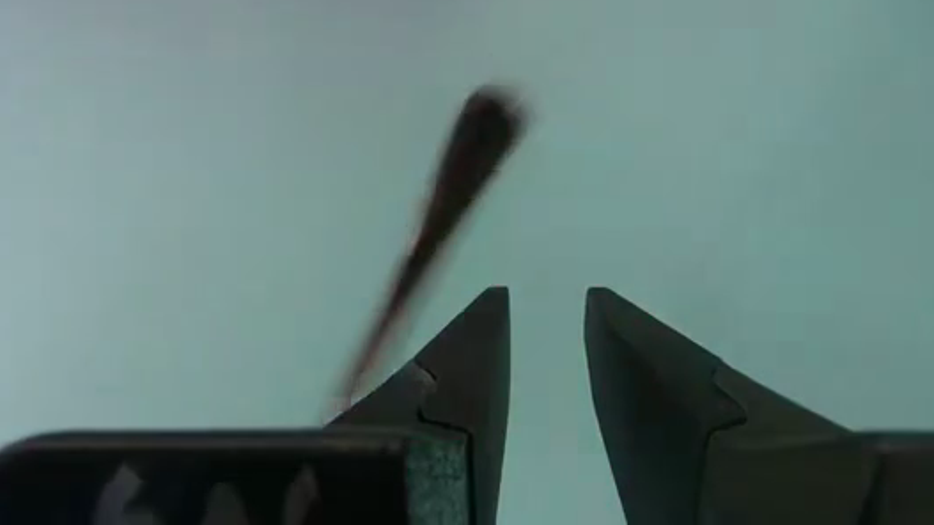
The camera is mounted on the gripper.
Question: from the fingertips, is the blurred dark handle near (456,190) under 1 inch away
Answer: No

